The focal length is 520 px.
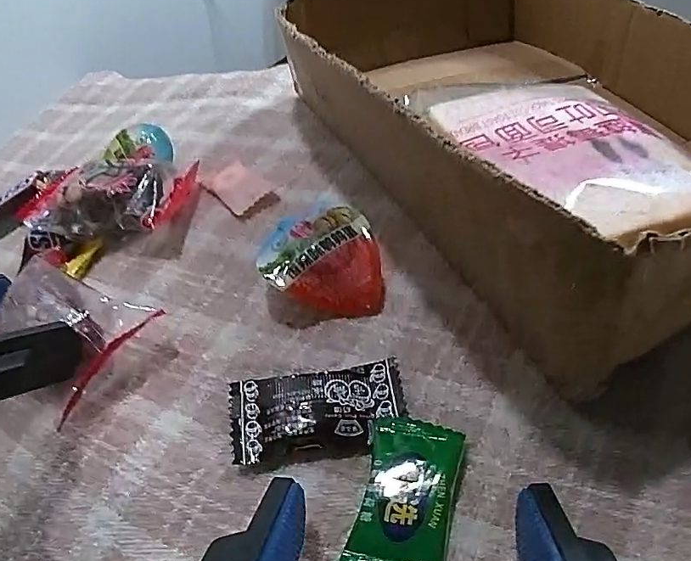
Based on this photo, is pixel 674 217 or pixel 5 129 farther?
pixel 5 129

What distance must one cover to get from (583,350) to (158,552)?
12.7 cm

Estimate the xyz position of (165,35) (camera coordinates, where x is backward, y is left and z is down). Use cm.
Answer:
(-52.9, 21.0, -28.5)

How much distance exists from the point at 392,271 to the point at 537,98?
0.301ft

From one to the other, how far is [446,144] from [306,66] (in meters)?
0.125

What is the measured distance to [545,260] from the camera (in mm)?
116

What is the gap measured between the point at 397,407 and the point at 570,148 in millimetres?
97

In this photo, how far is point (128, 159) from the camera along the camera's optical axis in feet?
0.767

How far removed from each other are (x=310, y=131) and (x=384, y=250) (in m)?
0.108

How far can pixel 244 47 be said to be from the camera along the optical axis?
0.650 metres

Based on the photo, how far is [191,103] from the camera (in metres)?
0.330

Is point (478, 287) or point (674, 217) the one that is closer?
point (674, 217)

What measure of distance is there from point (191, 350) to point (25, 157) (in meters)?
0.287

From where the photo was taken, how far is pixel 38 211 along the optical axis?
0.221m

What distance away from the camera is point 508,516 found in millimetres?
119

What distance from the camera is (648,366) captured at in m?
0.143

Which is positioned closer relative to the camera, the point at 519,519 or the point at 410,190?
the point at 519,519

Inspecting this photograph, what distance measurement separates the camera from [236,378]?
0.166 metres

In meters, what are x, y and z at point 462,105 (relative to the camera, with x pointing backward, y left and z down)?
(-0.195, -0.044, -0.070)

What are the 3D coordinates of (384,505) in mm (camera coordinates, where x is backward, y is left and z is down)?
(-120, -9, 55)

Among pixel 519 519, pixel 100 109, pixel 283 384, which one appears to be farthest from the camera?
pixel 100 109

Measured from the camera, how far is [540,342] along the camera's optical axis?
0.456ft

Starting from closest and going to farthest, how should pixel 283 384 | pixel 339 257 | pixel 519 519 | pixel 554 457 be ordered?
pixel 519 519, pixel 554 457, pixel 283 384, pixel 339 257
